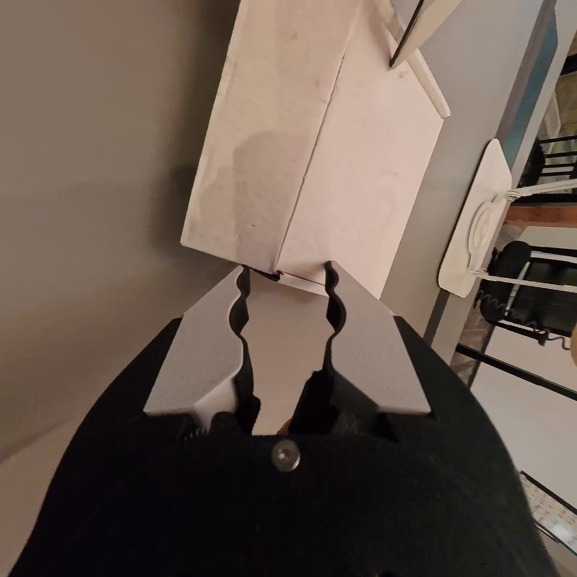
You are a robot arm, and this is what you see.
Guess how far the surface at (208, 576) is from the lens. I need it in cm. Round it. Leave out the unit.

4

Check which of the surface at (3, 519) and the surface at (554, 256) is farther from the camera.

surface at (554, 256)

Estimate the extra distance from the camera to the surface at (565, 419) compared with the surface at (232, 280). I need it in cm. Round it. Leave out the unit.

288

